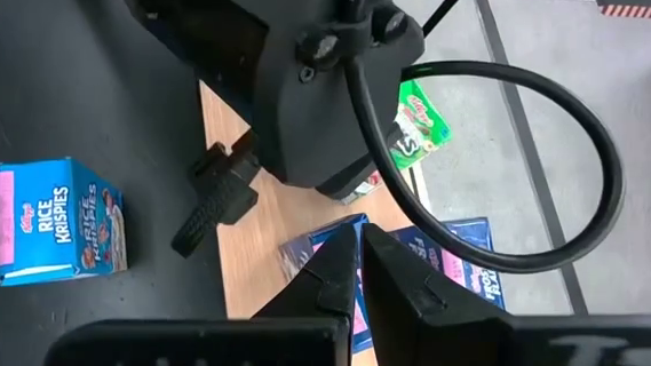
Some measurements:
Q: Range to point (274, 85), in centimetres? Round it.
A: Its depth is about 11 cm.
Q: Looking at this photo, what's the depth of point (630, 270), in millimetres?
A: The camera is 1607 mm from point (630, 270).
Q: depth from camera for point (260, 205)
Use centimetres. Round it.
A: Approximately 34 cm.
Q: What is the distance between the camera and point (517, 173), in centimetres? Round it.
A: The camera is 156 cm from point (517, 173).
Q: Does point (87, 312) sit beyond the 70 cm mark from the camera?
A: no
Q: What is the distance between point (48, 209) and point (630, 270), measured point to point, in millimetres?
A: Around 2082 mm, point to point.
